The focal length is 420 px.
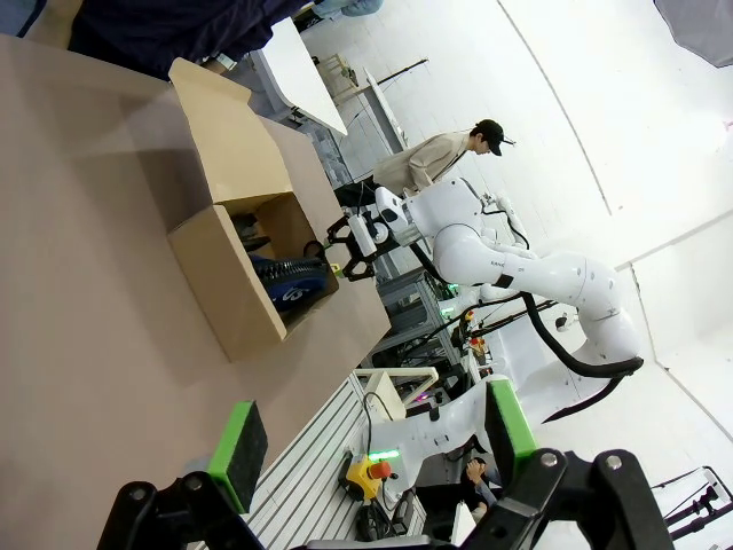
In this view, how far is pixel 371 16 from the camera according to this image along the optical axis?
4061mm

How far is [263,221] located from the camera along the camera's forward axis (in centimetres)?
69.8

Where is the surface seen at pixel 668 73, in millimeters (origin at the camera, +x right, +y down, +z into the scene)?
(3200, -2201, 3171)

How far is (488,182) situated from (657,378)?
2.766 metres

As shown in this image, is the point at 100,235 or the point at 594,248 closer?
the point at 100,235

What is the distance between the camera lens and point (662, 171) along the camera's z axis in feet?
11.303

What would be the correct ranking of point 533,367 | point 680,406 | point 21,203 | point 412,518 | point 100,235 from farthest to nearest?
point 680,406
point 533,367
point 412,518
point 100,235
point 21,203

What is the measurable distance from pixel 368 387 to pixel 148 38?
1.202 meters

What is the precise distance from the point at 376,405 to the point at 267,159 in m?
0.807

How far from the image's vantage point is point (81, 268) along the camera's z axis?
1.121 feet

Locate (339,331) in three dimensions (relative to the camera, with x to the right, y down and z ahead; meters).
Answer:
(-0.055, 0.102, 0.836)

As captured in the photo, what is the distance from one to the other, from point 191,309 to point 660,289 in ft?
15.304

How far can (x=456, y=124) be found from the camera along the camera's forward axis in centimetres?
408.7

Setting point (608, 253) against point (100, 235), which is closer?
point (100, 235)

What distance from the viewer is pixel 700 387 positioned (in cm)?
289.3

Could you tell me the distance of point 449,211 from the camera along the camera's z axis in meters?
0.770

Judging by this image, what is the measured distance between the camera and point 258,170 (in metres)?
0.576

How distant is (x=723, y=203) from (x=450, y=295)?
3.397 m

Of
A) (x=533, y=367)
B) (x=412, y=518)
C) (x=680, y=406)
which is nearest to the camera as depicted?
(x=412, y=518)

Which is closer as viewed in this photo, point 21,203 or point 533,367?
point 21,203

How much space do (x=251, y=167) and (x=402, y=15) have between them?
4442mm

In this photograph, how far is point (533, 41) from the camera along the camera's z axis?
3618 millimetres

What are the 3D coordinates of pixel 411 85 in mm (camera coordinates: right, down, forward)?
(484, -2113, 4132)
